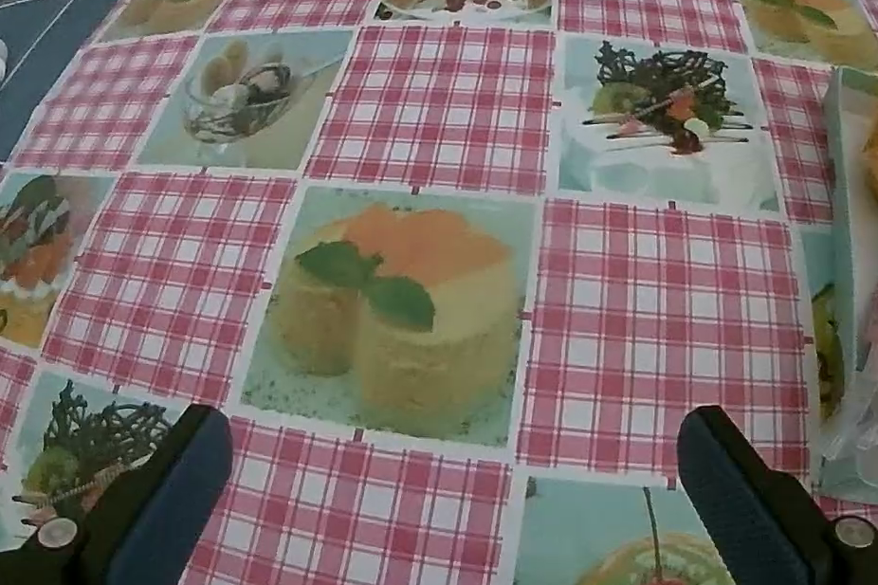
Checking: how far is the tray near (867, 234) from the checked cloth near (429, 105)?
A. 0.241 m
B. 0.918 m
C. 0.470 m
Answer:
A
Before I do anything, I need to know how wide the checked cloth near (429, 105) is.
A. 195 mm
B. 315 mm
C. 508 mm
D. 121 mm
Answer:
D
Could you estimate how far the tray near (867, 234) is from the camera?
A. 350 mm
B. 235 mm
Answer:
B
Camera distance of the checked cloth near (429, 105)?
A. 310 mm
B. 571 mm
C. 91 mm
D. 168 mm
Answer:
A
